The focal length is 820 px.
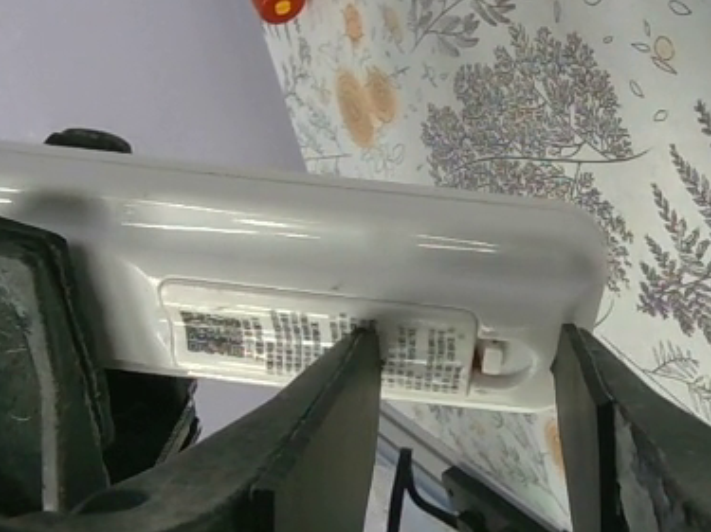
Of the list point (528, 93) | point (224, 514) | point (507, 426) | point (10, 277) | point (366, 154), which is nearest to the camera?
point (224, 514)

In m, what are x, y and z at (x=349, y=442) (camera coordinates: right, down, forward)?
(0.000, 0.025, 0.116)

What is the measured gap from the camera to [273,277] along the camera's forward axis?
0.142 metres

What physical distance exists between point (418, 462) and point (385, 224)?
0.480 meters

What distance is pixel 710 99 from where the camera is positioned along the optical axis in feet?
0.719

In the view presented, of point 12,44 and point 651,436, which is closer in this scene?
point 651,436

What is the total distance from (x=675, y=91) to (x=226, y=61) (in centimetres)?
47.3

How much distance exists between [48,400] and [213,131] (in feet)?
1.718

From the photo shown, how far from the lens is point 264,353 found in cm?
15.1

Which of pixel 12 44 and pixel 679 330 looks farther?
pixel 12 44

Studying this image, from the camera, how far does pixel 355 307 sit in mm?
144

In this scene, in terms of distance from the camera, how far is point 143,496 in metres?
0.079

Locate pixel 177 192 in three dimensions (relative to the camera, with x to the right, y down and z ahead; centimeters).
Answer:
(-2.9, -1.2, 14.1)

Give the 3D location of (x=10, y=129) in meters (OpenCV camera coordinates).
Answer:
(-0.236, -0.095, 0.604)

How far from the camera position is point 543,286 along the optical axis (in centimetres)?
13.7

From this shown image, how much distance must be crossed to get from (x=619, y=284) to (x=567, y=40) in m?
0.090

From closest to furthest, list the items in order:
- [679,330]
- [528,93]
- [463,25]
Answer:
[679,330]
[528,93]
[463,25]

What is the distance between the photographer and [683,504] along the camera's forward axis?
0.218ft

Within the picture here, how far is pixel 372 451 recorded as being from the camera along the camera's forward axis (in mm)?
137

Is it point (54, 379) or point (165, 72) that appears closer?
point (54, 379)

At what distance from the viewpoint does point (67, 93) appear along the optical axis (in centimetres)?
61.2

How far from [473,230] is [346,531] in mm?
53

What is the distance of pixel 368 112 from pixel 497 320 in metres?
0.317
